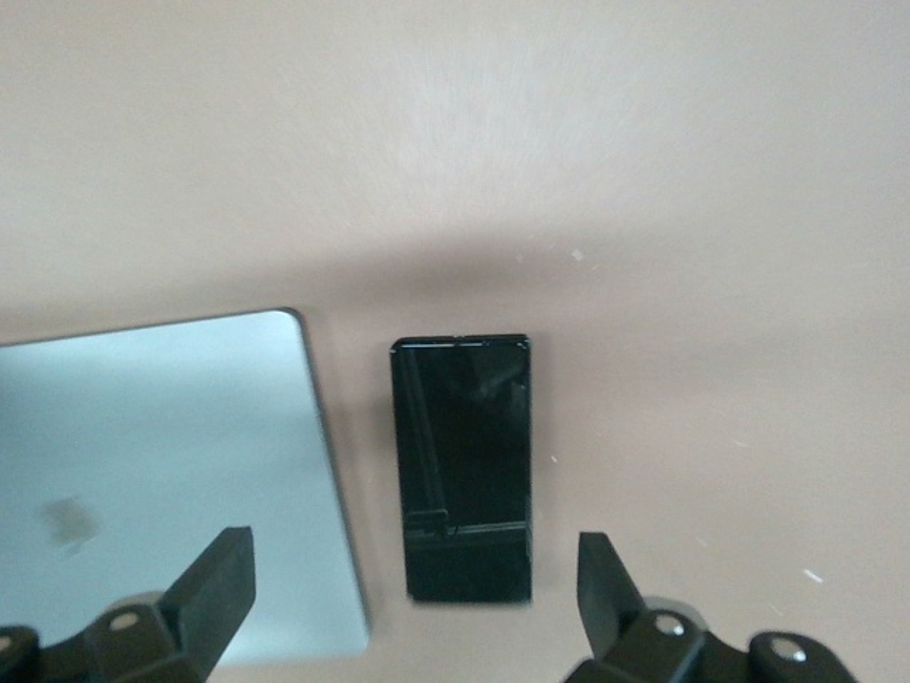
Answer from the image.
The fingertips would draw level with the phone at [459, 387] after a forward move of 119 mm.
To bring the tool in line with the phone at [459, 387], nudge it right.
